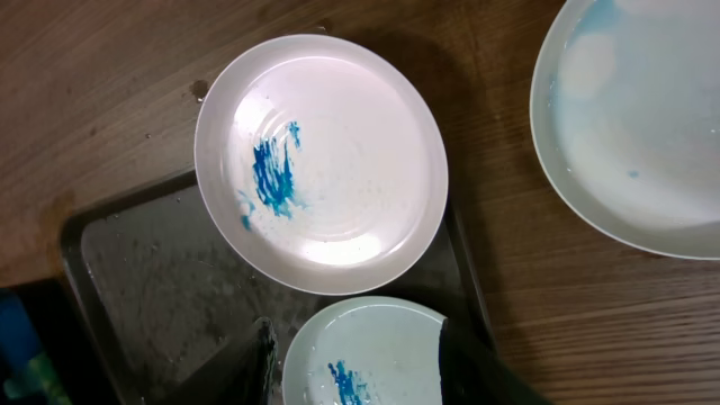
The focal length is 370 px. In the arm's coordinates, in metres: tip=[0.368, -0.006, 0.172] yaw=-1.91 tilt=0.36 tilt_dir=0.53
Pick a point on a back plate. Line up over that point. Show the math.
Back plate: at (321, 163)
Spot straight below the gripper: (423, 207)
Offset right in the picture ~ -0.075 m
Offset up in the picture ~ 0.027 m
Picture right, in the arm's axes = (cos(yaw), sin(yaw)) = (cos(-1.91), sin(-1.91)) = (-0.333, -0.943)
Picture up, in the arm's axes = (-sin(yaw), cos(yaw)) = (0.943, -0.333)
Move = offset right * picture right + offset up * picture up = -0.075 * (-0.333, -0.943) + 0.027 * (0.943, -0.333) = (0.050, 0.062) m
Target = tip + move = (0.368, -0.006) + (0.050, 0.062) = (0.418, 0.056) m
Length of the move = sqrt(0.050**2 + 0.062**2) = 0.080 m
Lined up before moving (within 0.02 m)? 0.080 >= 0.02, so no
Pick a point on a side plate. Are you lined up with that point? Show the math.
Side plate: at (641, 125)
Spot straight below the gripper: (423, 207)
Offset right in the picture ~ 0.126 m
Offset up in the picture ~ 0.054 m
Picture right, in the arm's axes = (cos(yaw), sin(yaw)) = (cos(-1.91), sin(-1.91)) = (-0.333, -0.943)
Picture up, in the arm's axes = (-sin(yaw), cos(yaw)) = (0.943, -0.333)
Move = offset right * picture right + offset up * picture up = 0.126 * (-0.333, -0.943) + 0.054 * (0.943, -0.333) = (0.009, -0.137) m
Target = tip + move = (0.368, -0.006) + (0.009, -0.137) = (0.377, -0.143) m
Length of the move = sqrt(0.009**2 + (-0.137)**2) = 0.137 m
Lined up (within 0.02 m)? 0.137 >= 0.02, so no
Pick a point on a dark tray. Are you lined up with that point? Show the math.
Dark tray: at (147, 294)
Spot straight below the gripper: (423, 207)
Offset right in the picture ~ -0.278 m
Offset up in the picture ~ -0.115 m
Picture right, in the arm's axes = (cos(yaw), sin(yaw)) = (cos(-1.91), sin(-1.91)) = (-0.333, -0.943)
Picture up, in the arm's axes = (-sin(yaw), cos(yaw)) = (0.943, -0.333)
Move = offset right * picture right + offset up * picture up = -0.278 * (-0.333, -0.943) + (-0.115) * (0.943, -0.333) = (-0.016, 0.300) m
Target = tip + move = (0.368, -0.006) + (-0.016, 0.300) = (0.352, 0.294) m
Length of the move = sqrt((-0.016)**2 + 0.300**2) = 0.300 m
Lined up (within 0.02 m)? 0.300 >= 0.02, so no
